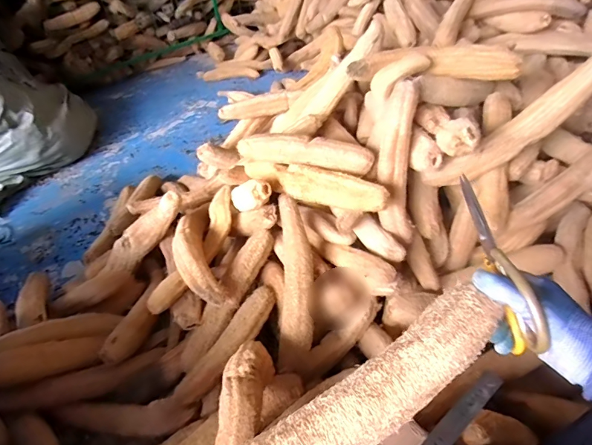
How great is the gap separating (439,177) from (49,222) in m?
1.474

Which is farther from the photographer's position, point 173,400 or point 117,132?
point 117,132

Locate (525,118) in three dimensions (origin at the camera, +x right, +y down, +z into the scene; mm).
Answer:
(489, -220, 834)

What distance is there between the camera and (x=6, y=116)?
1687 mm

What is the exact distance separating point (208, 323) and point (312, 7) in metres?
2.299

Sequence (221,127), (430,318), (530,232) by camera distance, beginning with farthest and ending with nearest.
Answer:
(221,127), (530,232), (430,318)

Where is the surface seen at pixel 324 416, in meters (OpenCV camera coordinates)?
(0.024, 0.166, 0.337)

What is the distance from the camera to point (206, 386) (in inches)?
32.88

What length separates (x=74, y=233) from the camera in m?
1.496

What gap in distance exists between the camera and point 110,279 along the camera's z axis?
108.4 cm

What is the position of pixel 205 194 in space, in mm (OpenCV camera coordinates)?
(-287, -87, 1239)

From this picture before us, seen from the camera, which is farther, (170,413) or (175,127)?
(175,127)

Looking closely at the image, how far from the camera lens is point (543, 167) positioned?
96.3 cm

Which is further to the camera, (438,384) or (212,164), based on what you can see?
(212,164)

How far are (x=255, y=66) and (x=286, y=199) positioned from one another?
2003 millimetres

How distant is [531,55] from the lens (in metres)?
1.414

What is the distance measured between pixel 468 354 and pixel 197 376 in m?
0.629

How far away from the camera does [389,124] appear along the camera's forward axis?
2.923 feet

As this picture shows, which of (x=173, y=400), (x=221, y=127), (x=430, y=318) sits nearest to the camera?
(x=430, y=318)

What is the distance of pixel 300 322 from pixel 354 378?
47.9 cm

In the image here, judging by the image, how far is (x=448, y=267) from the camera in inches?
37.10

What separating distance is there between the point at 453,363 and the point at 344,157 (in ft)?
1.909

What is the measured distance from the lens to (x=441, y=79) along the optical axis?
93.5 cm
